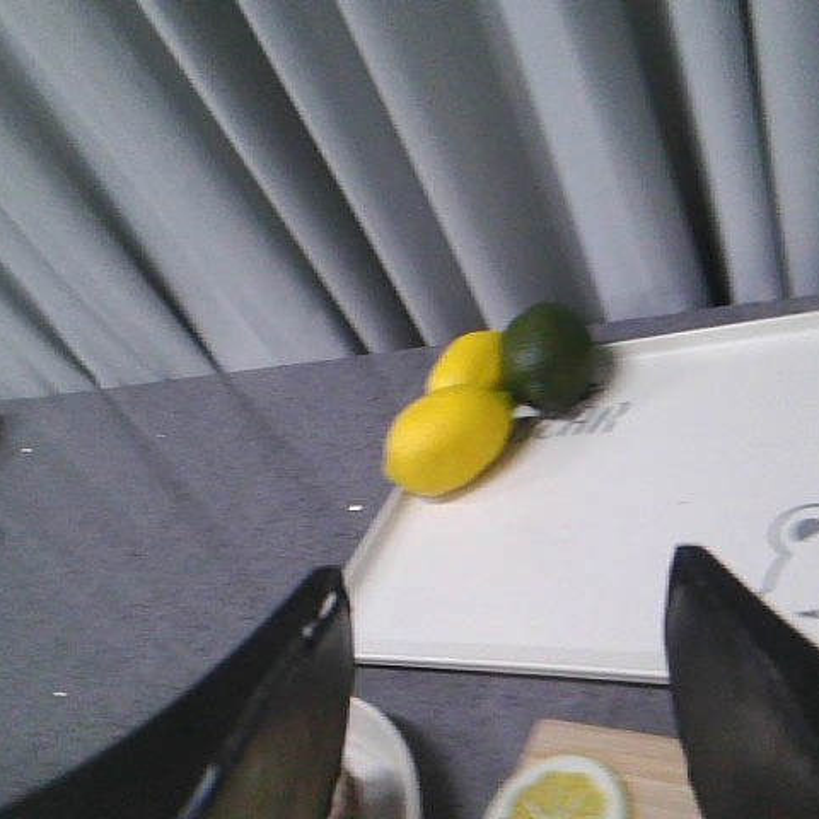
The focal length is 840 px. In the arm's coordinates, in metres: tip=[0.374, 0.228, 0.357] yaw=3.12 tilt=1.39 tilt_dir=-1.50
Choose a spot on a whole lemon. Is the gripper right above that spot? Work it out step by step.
Whole lemon: at (447, 435)
Where the gripper would land: below the picture
Offset right in the picture ≈ -0.131 m
Offset up in the picture ≈ 0.351 m
Picture right, in the arm's axes = (cos(yaw), sin(yaw)) = (cos(3.12), sin(3.12)) = (-1.000, 0.022)
Picture up, in the arm's axes = (-sin(yaw), cos(yaw)) = (-0.022, -1.000)
Move = offset right × picture right + offset up × picture up = -0.131 × (-1.000, 0.022) + 0.351 × (-0.022, -1.000) = (0.123, -0.354) m
New position = tip + move = (0.374, 0.228) + (0.123, -0.354) = (0.497, -0.126) m
Distance to move = √(0.123² + (-0.354)²) = 0.375 m
Lined up (within 0.02 m)? 0.375 ≥ 0.02, so no
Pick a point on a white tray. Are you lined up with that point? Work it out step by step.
White tray: at (736, 439)
Where the gripper would land: below the picture
Offset right in the picture ≈ 0.031 m
Offset up in the picture ≈ 0.322 m
Picture right, in the arm's axes = (cos(yaw), sin(yaw)) = (cos(3.12), sin(3.12)) = (-1.000, 0.022)
Picture up, in the arm's axes = (-sin(yaw), cos(yaw)) = (-0.022, -1.000)
Move = offset right × picture right + offset up × picture up = 0.031 × (-1.000, 0.022) + 0.322 × (-0.022, -1.000) = (-0.038, -0.321) m
New position = tip + move = (0.374, 0.228) + (-0.038, -0.321) = (0.336, -0.093) m
Distance to move = √((-0.038)² + (-0.321)²) = 0.323 m
Lined up (within 0.02 m)? 0.323 ≥ 0.02, so no
